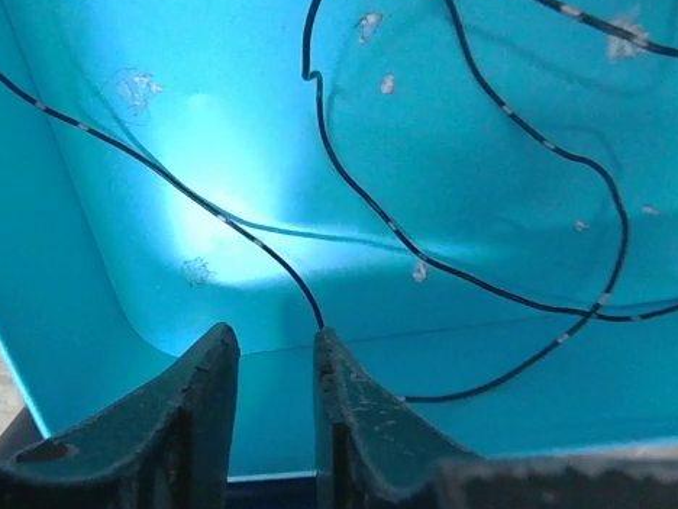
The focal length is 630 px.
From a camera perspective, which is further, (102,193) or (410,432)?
(102,193)

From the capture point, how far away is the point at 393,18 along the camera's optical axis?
0.154 m

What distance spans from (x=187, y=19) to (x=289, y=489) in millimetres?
120

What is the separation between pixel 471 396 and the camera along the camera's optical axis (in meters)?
0.168

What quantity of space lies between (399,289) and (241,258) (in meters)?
0.047

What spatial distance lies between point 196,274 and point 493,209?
88 mm

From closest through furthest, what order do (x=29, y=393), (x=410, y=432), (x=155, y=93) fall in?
(x=410, y=432), (x=29, y=393), (x=155, y=93)

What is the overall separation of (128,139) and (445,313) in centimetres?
10.4

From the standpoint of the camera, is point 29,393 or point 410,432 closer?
point 410,432

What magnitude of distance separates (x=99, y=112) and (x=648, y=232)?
152 millimetres

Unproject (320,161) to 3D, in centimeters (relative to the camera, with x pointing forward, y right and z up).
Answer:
(17.0, -0.5, 2.5)

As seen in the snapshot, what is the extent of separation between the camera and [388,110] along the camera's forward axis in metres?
0.164

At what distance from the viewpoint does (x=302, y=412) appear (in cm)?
17.0

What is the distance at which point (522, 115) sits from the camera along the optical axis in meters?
0.162

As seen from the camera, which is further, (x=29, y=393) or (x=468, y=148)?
(x=468, y=148)

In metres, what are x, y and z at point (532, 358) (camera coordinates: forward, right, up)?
(0.176, 0.053, -0.029)

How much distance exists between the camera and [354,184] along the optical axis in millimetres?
173

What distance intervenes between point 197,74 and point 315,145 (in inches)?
1.42

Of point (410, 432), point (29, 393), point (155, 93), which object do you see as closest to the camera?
point (410, 432)

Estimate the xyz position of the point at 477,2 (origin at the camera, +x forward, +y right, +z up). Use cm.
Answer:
(15.1, 3.3, 6.0)

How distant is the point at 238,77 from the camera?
6.38 inches

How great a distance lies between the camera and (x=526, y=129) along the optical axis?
0.537 ft

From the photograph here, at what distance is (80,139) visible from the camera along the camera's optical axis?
171 mm
